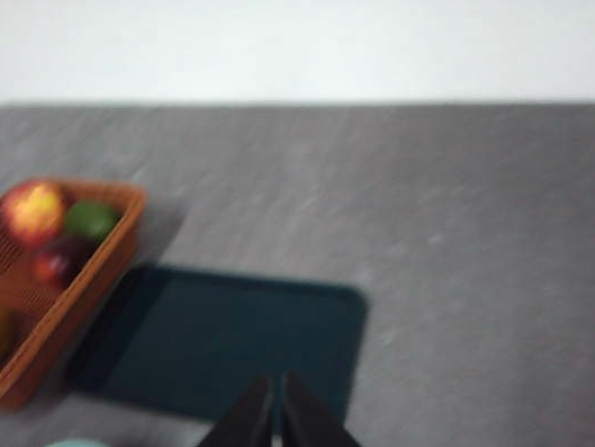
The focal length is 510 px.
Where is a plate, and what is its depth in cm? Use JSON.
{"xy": [233, 339], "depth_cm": 48.1}
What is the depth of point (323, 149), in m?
0.679
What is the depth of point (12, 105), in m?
0.955
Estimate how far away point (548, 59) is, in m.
0.631
